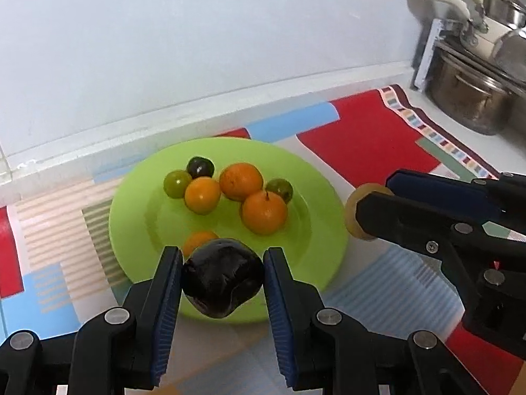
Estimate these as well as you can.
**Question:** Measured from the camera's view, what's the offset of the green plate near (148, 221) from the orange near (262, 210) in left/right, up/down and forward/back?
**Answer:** 102 mm to the left, 13 mm down, 13 mm forward.

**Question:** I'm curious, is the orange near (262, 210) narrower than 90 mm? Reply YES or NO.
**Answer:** YES.

